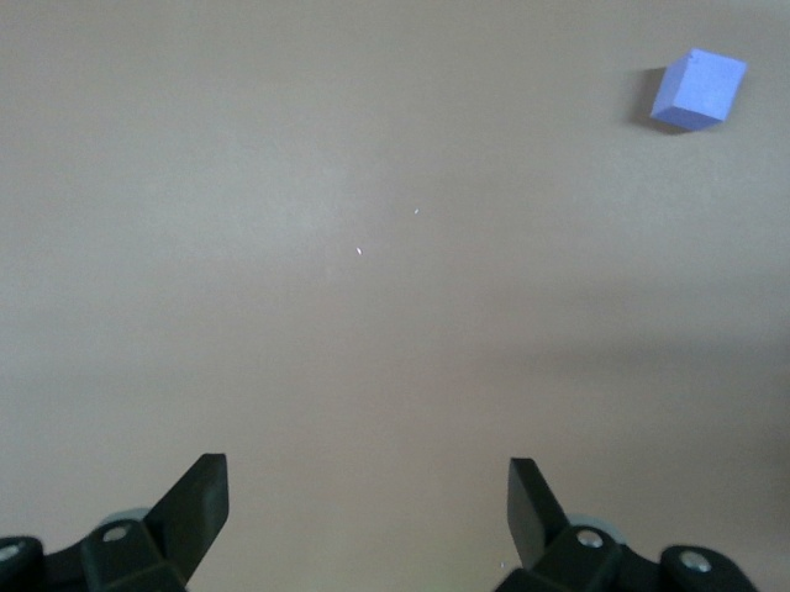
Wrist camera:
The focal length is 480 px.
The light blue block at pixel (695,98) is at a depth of 511 millimetres.
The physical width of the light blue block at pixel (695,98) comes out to 80 millimetres.
